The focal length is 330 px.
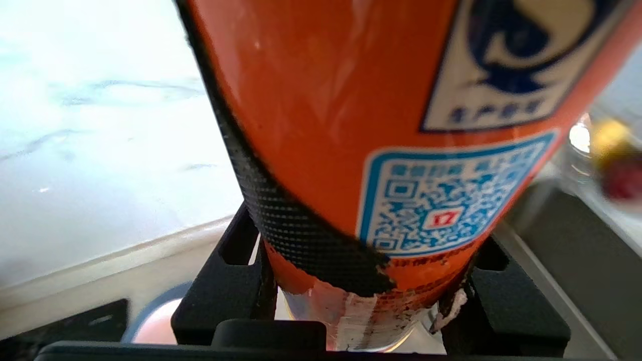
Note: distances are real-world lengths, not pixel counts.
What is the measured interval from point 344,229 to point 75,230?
0.562 meters

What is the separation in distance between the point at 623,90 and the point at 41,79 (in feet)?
2.940

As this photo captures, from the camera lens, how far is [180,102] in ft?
1.267

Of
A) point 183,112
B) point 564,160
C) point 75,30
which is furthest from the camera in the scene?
point 564,160

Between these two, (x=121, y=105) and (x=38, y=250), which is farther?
(x=38, y=250)

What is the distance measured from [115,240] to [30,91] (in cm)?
27.3

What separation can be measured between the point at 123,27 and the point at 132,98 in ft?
0.262

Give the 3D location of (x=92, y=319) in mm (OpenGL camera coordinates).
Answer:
(-379, -221, -528)

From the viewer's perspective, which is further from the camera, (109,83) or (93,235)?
(93,235)

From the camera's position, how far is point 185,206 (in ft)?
1.696

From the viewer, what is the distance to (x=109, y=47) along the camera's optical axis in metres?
0.319

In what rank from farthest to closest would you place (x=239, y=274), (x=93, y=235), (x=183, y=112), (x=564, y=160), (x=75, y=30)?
1. (x=564, y=160)
2. (x=93, y=235)
3. (x=183, y=112)
4. (x=75, y=30)
5. (x=239, y=274)

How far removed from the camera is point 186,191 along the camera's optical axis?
0.492m

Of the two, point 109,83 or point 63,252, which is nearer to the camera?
point 109,83

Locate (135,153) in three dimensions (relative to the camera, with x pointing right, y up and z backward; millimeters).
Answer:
(-242, 41, -417)

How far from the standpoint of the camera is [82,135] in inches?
14.83

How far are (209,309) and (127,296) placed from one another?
58.2cm

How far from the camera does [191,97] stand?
15.15 inches

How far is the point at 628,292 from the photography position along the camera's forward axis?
0.563 m

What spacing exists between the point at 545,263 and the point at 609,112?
0.346m

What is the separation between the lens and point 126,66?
1.105ft

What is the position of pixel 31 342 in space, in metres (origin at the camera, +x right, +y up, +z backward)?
(-0.465, -0.253, -0.514)

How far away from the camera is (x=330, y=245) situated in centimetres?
6.9
